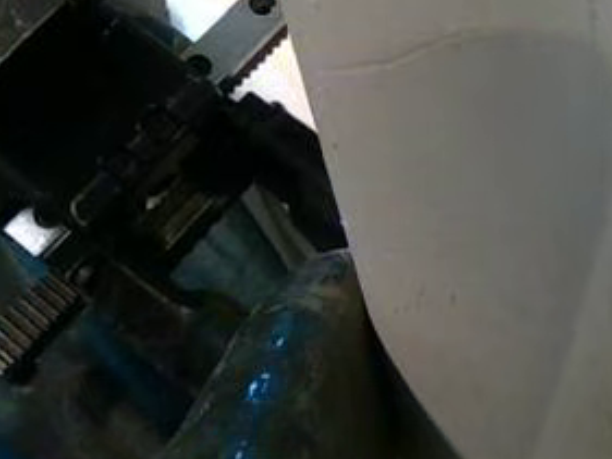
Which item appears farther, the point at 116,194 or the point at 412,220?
the point at 116,194

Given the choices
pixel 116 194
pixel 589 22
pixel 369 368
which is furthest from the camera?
pixel 116 194

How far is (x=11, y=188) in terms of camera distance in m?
0.151

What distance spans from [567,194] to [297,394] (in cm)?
2.7

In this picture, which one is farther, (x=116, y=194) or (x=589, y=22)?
(x=116, y=194)

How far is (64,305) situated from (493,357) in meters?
0.119

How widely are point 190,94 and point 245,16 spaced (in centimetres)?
2.2

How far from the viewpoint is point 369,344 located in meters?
0.082

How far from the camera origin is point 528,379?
0.238 ft

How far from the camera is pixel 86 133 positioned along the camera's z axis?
0.484 feet

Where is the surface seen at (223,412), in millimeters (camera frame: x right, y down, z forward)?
(-6, 14, 72)

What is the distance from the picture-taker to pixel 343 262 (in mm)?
88

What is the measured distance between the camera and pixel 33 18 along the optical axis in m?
0.117

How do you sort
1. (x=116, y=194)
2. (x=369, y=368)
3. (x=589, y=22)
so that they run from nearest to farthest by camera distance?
(x=589, y=22)
(x=369, y=368)
(x=116, y=194)

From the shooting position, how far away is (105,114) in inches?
5.83

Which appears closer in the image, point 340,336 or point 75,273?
point 340,336

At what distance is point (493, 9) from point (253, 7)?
4.40 inches

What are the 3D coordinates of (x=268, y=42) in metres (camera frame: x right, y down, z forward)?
(-0.007, -0.034, 0.163)

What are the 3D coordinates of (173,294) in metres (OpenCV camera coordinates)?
(-0.023, 0.011, 0.163)

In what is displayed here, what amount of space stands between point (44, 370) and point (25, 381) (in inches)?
0.88

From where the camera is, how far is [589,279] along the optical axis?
0.067 metres

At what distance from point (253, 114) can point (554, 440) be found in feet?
0.326

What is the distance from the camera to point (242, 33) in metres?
0.161
